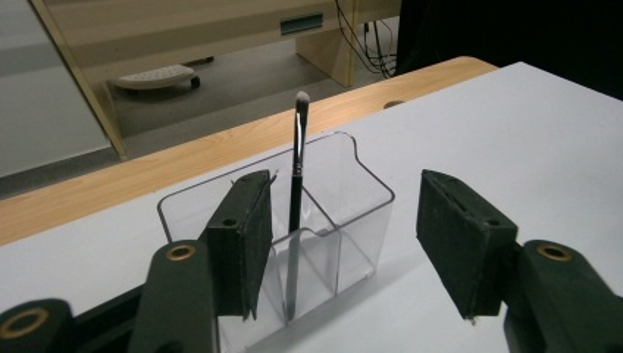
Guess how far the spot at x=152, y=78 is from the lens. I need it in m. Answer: 1.612
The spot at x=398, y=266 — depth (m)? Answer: 0.257
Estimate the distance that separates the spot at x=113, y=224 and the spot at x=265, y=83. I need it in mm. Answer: 1629
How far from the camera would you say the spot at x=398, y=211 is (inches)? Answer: 11.8
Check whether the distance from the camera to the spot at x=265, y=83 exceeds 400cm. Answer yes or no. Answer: No
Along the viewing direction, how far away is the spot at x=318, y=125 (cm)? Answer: 43.9
